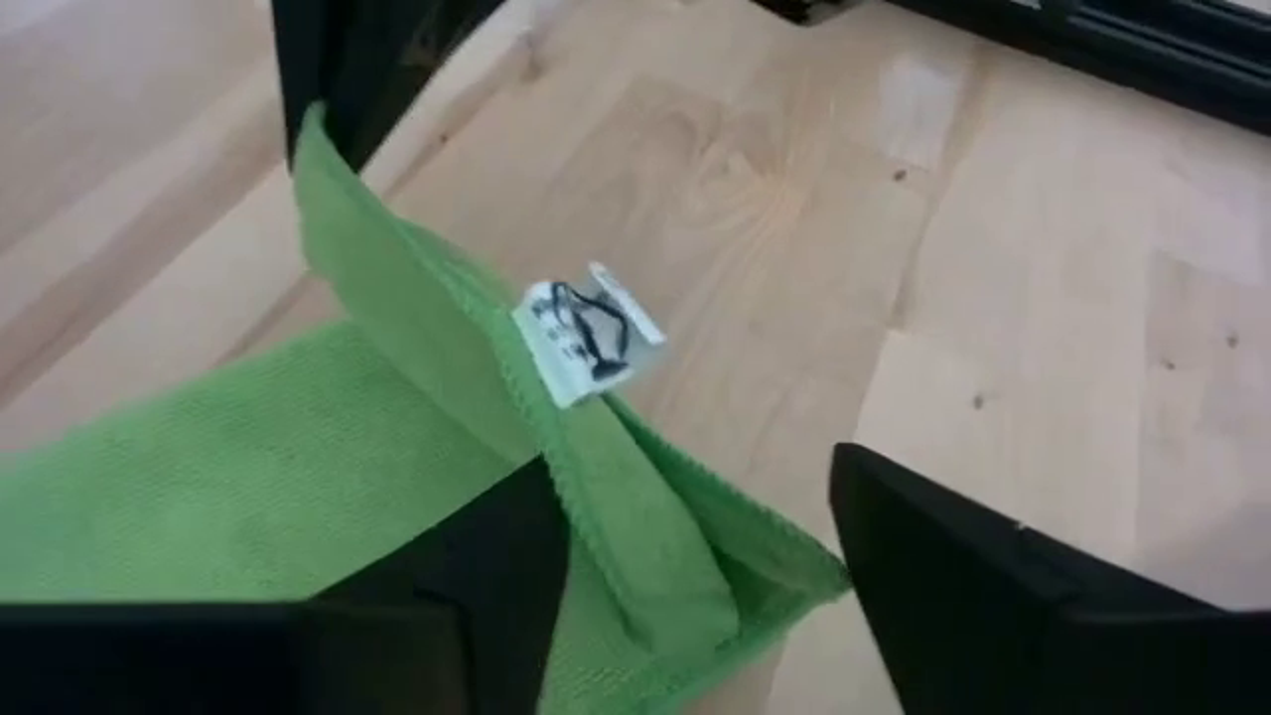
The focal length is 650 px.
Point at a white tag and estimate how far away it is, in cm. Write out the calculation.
Location: (586, 326)
Opposite edges: (532, 355), (638, 306)
Size in pixels = √((638 − 532)² + (355 − 306)²) = 117 px
True size ≈ 2.0 cm
Depth = focal length × true size ÷ size in pixels = 650 × 2.0 ÷ 117 = 11.1 cm
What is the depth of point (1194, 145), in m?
0.312
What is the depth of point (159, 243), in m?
0.223
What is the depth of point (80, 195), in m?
0.230
